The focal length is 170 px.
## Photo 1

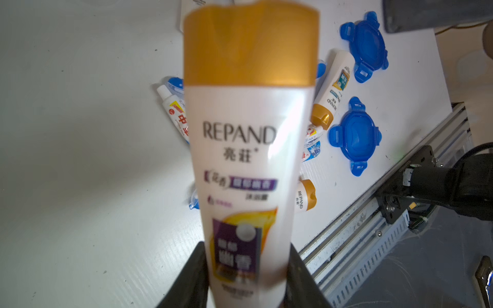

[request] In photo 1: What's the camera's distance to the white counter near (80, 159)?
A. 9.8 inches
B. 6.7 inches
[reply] B.
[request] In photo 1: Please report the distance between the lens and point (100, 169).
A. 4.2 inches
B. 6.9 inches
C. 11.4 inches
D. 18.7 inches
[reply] B.
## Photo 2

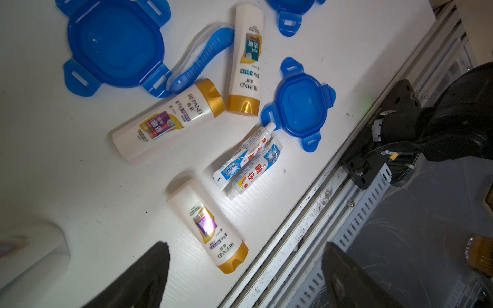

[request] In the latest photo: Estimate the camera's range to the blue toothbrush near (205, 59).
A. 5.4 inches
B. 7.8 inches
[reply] B.
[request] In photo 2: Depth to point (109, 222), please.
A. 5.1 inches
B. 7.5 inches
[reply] B.
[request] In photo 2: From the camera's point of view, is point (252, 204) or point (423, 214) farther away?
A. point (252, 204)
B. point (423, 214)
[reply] B.
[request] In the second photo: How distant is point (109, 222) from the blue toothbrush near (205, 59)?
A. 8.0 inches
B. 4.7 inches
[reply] A.
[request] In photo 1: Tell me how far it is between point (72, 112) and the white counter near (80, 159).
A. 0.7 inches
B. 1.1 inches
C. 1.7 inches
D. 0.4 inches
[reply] C.
